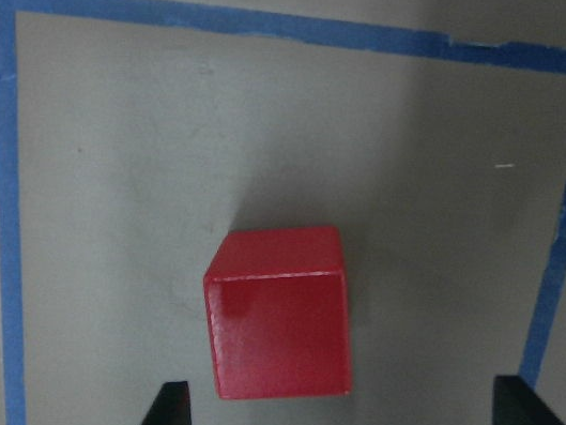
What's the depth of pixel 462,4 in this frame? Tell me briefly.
The image puts pixel 462,4 at a depth of 0.184 m.

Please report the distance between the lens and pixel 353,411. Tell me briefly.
The camera is separated from pixel 353,411 by 0.237 m.

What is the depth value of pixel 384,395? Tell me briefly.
Along the camera's viewing axis, pixel 384,395 is 0.233 m out.

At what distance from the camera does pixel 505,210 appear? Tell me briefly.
Judging by eye, pixel 505,210 is 0.205 m from the camera.

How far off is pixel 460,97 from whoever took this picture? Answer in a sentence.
Seen from the camera, pixel 460,97 lies at a depth of 0.193 m.

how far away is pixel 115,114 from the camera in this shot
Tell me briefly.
Measured from the camera, pixel 115,114 is 0.204 m away.

